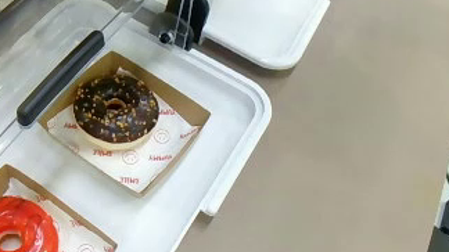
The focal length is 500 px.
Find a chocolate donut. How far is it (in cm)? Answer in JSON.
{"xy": [114, 107], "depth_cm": 52.8}
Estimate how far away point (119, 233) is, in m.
0.491
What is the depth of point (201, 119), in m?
0.564
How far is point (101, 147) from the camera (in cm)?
51.3
